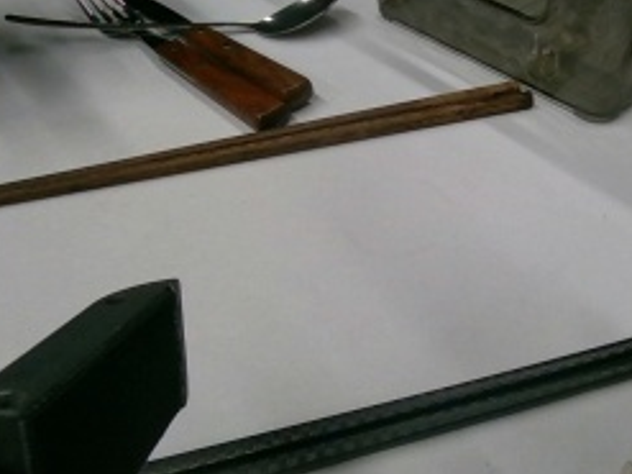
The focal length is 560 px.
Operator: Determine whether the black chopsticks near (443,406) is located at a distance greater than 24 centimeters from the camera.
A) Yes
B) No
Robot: B) No
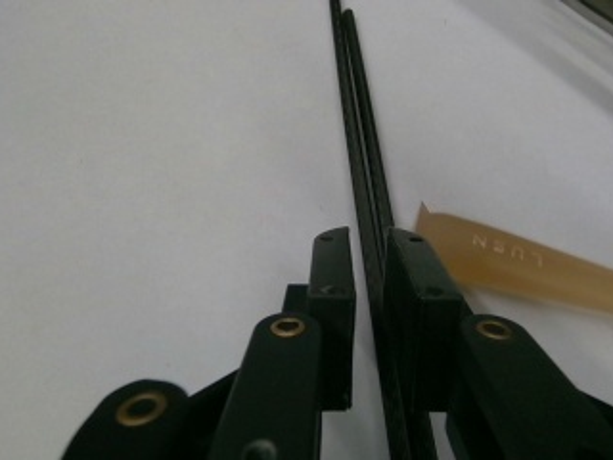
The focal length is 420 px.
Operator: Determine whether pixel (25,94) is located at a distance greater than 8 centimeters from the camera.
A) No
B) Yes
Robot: B) Yes
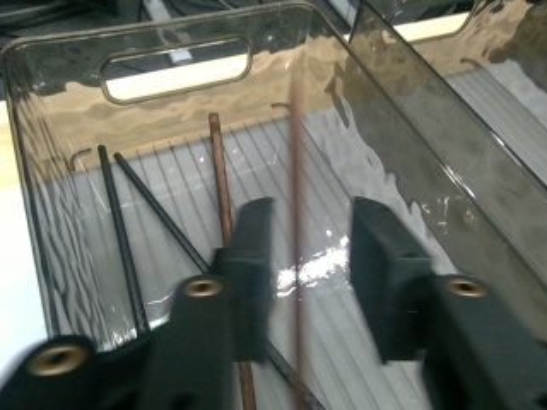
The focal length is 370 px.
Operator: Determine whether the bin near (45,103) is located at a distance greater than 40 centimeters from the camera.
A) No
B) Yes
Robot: A) No
